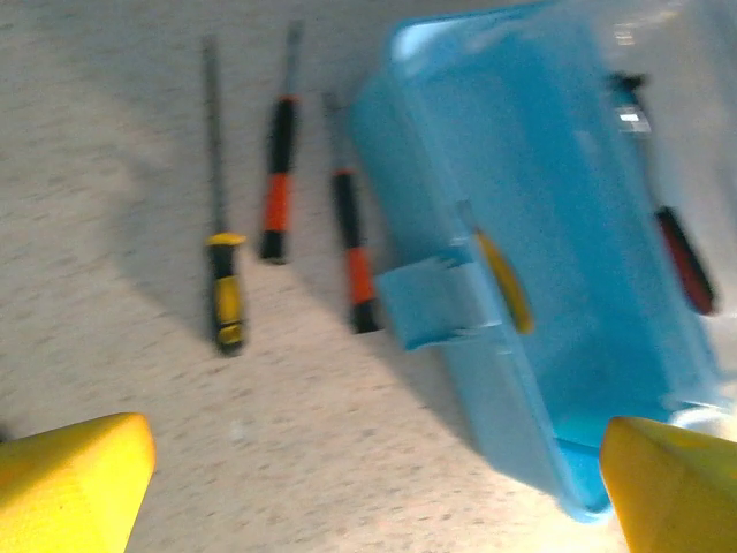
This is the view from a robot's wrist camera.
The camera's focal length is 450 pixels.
> Does the camera see the speckled table @ column 139, row 138 at a greater distance than the rectangular translucent light-blue plastic case @ column 541, row 220?
[A] Yes
[B] No
B
> Where along the depth axis is the slim yellow-and-black screwdriver @ column 227, row 289, counting from the camera?
[A] 411 millimetres
[B] 217 millimetres
[C] 115 millimetres
[D] 61 millimetres
B
> Please tell me the depth of the surface at column 167, row 192 as seen from the camera.
[A] 417 millimetres
[B] 224 millimetres
B
> Tell me which of the surface at column 478, row 295 and the surface at column 502, row 434 sits nearer to the lens.
[A] the surface at column 502, row 434
[B] the surface at column 478, row 295
B
> please estimate depth for the surface at column 62, row 335
[A] 197 millimetres
[B] 118 millimetres
A
